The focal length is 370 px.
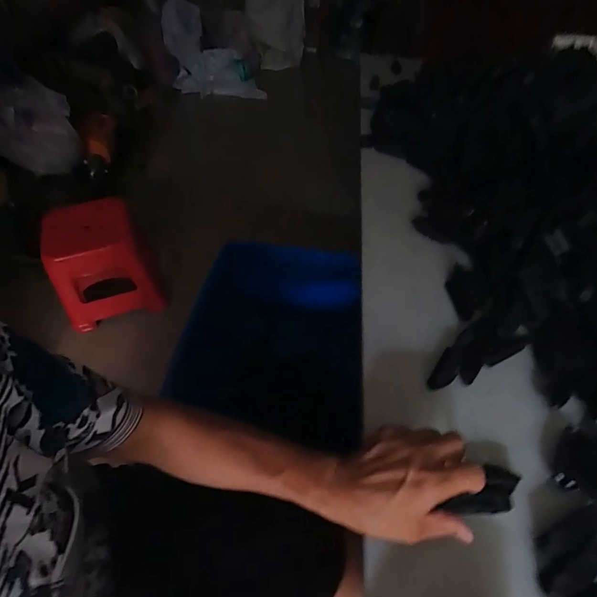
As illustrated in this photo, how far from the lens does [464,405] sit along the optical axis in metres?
0.421

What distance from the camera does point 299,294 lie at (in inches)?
39.82

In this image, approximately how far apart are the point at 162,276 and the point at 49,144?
666 millimetres

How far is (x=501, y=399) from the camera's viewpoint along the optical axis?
42.1cm

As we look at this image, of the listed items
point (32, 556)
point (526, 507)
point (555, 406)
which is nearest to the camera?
point (32, 556)

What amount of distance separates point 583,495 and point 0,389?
1.592 ft

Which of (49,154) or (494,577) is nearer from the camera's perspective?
(494,577)

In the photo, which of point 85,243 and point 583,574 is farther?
point 85,243

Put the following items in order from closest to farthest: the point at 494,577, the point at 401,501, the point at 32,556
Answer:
the point at 32,556 → the point at 401,501 → the point at 494,577

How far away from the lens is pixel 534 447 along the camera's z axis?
0.387 meters

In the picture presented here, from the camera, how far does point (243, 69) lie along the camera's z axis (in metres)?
2.334

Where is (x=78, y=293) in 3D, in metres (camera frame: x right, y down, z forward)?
(-0.640, -0.016, 1.068)

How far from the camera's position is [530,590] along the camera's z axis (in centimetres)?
31.1

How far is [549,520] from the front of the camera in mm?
341

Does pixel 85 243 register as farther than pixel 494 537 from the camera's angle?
Yes

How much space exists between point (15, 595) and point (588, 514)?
0.444 m

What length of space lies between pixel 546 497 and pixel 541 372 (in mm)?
139

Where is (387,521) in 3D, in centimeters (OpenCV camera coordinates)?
(7.0, 17.6, 28.9)

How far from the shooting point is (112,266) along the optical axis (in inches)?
42.30

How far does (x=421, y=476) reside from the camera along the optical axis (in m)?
0.285

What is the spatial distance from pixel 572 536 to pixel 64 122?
5.846ft

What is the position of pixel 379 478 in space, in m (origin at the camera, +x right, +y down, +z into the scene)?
(0.067, 0.148, 0.302)

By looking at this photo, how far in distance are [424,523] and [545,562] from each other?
0.425ft
